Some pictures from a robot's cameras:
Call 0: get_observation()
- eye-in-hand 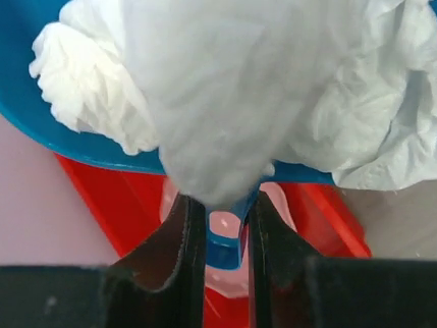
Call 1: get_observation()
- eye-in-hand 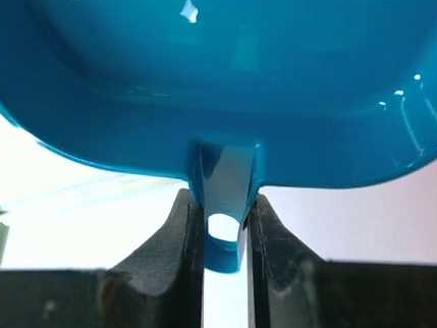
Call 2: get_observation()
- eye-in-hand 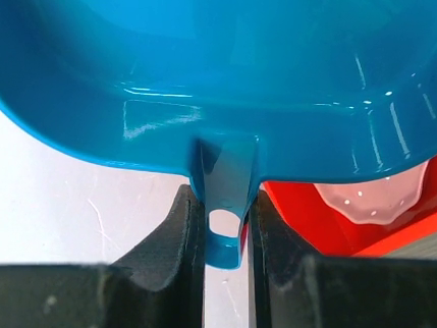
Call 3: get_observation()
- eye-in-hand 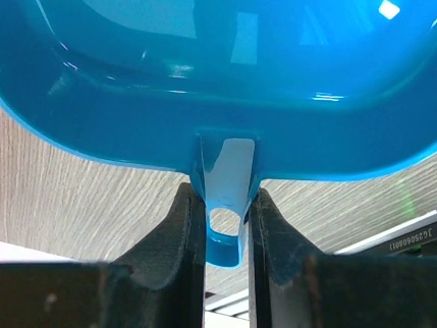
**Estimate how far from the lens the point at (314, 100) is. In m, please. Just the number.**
0.117

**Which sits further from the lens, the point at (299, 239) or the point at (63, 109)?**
point at (63, 109)

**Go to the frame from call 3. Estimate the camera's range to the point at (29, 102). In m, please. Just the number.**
0.104

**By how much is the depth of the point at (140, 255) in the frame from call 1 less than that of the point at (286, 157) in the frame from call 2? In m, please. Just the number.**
0.028

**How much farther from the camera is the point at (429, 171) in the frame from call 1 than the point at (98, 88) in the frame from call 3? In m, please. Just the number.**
0.511

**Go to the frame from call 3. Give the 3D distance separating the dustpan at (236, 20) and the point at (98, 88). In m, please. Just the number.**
0.046

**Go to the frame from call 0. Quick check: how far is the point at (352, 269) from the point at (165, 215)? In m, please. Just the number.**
0.537

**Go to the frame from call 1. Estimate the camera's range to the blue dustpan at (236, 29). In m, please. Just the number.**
0.103

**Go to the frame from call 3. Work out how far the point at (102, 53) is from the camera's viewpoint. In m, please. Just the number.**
0.115

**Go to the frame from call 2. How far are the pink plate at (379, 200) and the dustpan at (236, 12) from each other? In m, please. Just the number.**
0.413

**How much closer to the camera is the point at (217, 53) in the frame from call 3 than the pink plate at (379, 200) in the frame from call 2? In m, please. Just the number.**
0.349

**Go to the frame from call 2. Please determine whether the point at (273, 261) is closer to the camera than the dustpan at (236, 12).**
yes

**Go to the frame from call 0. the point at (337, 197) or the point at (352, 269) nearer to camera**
point at (352, 269)

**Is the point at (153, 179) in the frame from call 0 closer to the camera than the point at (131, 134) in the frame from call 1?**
no

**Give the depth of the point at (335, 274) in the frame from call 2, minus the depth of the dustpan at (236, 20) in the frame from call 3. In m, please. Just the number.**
-0.069

